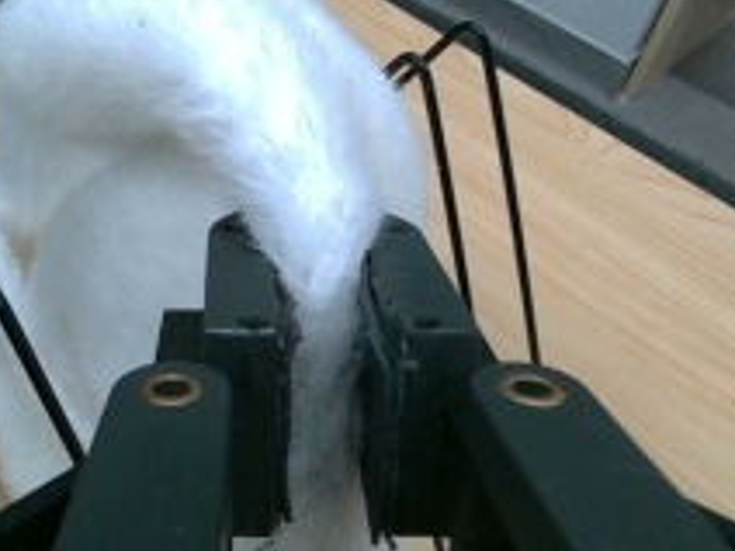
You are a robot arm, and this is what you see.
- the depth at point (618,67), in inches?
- Roughly 59.1 inches.
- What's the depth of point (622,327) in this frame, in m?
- Looks like 0.392 meters.
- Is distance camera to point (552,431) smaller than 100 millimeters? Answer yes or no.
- yes
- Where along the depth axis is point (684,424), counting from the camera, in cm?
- Maybe 36.3 centimeters.
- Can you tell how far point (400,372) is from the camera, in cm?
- Depth: 7.9 centimeters.
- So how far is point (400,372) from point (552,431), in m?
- The distance is about 0.017 meters.
